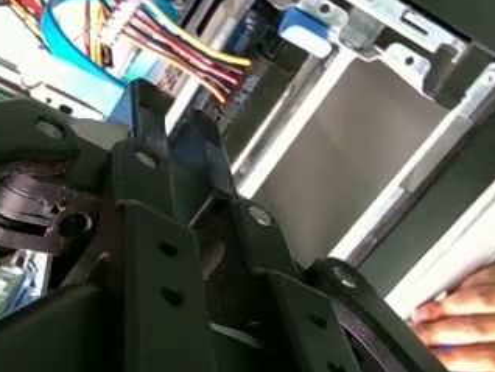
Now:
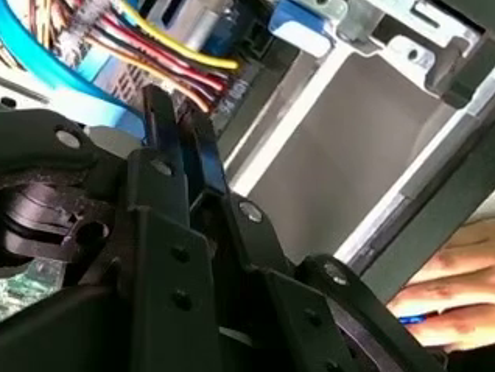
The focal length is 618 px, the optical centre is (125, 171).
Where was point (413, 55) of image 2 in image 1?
[409, 61]
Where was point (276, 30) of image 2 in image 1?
[284, 33]
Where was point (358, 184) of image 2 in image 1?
[372, 186]
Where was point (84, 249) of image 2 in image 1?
moved
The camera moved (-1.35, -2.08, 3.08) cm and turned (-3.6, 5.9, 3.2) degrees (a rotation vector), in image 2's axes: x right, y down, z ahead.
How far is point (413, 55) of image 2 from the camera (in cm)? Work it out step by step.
Same point in image 1: (409, 61)
Lens distortion: small
With the camera's turn undone = (409, 61) rotated by (3.6, -5.9, -3.2) degrees = (331, 12)
Disparity in x = 331 - 413 = -82 px
Pixels from centre = 331 - 125 = 206 px
Depth = (focal length · move right - pixels from centre · move ahead) / disparity = (618 · (-1.35) - 206 · 3.08) / (-82) = (-834.3 - 634.48) / (-82) = -1468.78 / (-82) = 17.9 cm
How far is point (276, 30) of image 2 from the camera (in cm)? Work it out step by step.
Same point in image 1: (284, 33)
Lens distortion: small
With the camera's turn undone = (284, 33) rotated by (3.6, -5.9, -3.2) degrees = (211, -12)
Disparity in x = 211 - 276 = -65 px
Pixels from centre = 211 - 125 = 86 px
Depth = (focal length · move right - pixels from centre · move ahead) / disparity = (618 · (-1.35) - 86 · 3.08) / (-65) = (-834.3 - 264.88) / (-65) = -1099.18 / (-65) = 16.9 cm
